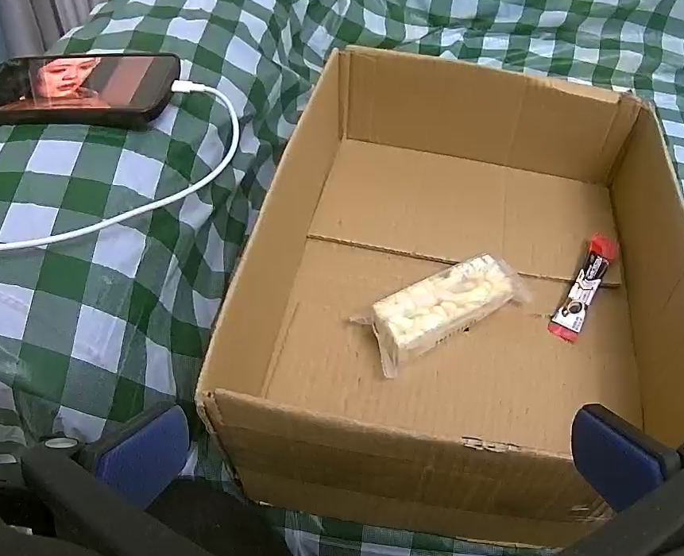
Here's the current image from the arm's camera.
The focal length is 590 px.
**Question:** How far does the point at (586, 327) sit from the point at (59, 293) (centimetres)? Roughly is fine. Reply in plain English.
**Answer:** The actual distance between the point at (59, 293) and the point at (586, 327) is close to 37cm.

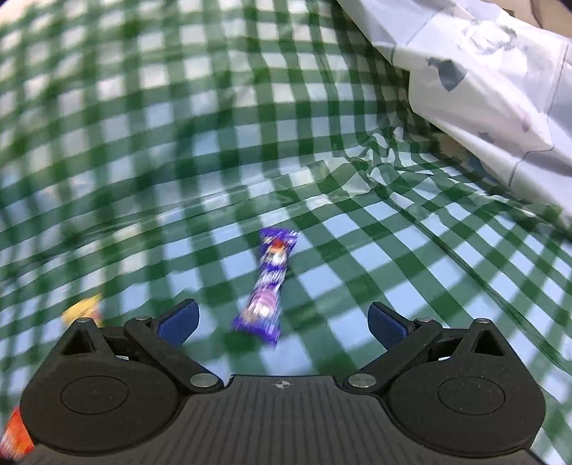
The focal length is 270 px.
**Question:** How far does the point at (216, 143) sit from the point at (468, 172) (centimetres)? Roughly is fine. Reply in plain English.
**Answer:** The actual distance between the point at (468, 172) and the point at (216, 143) is close to 41cm.

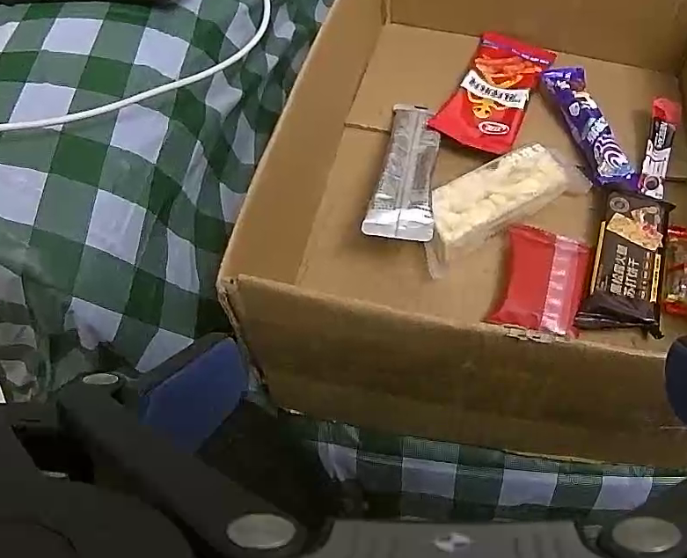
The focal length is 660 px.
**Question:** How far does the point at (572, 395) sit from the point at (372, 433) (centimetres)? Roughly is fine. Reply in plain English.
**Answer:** The actual distance between the point at (372, 433) and the point at (572, 395) is close to 14cm.

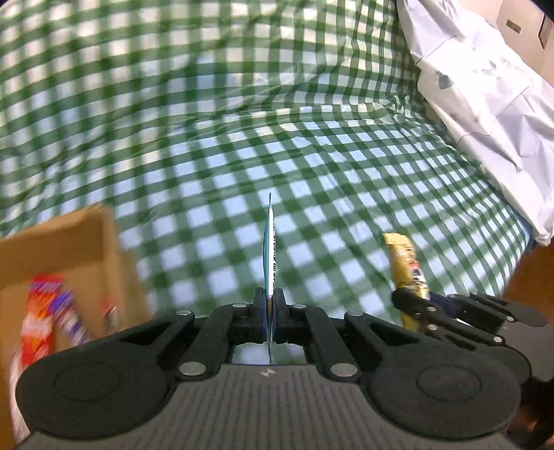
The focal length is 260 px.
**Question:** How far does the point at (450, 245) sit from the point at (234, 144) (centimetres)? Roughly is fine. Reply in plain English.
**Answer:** The actual distance between the point at (234, 144) and the point at (450, 245) is close to 48cm.

